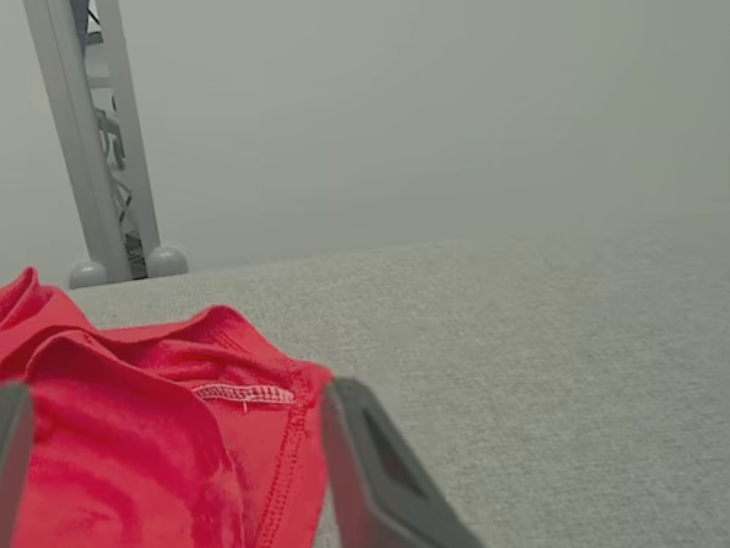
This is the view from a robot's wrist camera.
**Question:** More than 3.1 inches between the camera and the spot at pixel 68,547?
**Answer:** Yes.

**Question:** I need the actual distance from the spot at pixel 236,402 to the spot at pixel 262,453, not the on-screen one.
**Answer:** Approximately 1.1 inches.

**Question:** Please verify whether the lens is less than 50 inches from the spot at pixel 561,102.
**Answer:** Yes.

